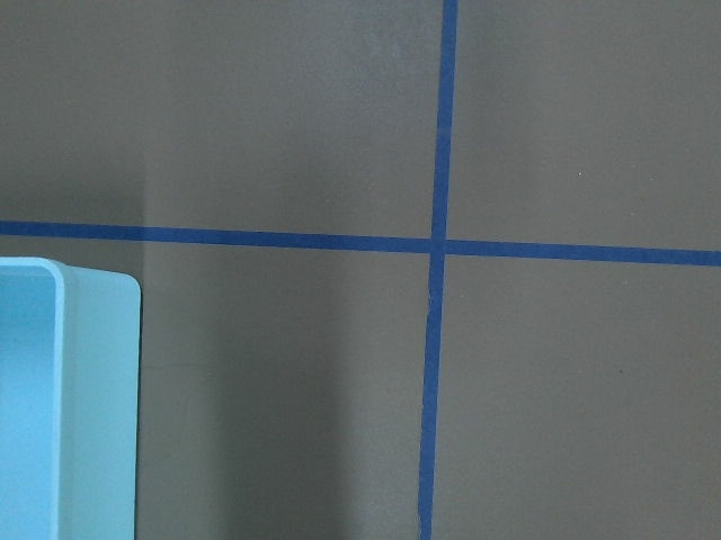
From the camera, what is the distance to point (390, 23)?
0.36 meters

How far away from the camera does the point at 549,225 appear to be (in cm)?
36.0

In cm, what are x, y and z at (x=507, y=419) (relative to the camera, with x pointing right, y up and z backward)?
(10.2, -10.5, -36.2)

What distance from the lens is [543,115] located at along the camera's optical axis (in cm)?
35.9

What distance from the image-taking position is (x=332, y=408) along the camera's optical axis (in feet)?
1.20

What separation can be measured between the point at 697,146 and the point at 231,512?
0.41 meters

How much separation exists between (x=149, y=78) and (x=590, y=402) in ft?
1.26

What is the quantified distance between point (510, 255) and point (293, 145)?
0.17m

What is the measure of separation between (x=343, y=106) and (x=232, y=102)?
0.08 meters

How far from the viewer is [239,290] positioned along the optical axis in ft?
1.21

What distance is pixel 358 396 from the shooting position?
1.200 feet

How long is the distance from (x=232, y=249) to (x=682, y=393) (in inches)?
12.92

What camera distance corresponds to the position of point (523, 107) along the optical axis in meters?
0.36

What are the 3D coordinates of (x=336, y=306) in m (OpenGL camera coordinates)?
(-0.017, -0.027, -0.366)

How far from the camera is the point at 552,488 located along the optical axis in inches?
14.20

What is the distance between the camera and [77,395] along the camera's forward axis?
28.1 centimetres

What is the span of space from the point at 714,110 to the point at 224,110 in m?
0.34

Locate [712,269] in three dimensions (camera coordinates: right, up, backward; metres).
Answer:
(0.242, -0.001, -0.356)
